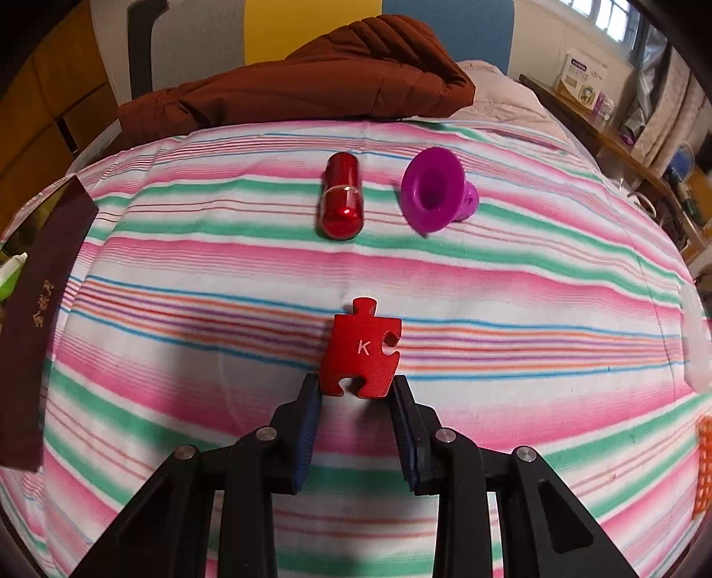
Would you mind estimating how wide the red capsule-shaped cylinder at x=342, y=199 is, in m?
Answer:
Just about 0.025m.
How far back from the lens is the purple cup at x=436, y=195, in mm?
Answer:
153mm.
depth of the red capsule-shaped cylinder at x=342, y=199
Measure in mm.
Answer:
Depth: 152mm.
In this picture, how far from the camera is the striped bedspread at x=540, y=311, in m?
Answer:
0.146m.
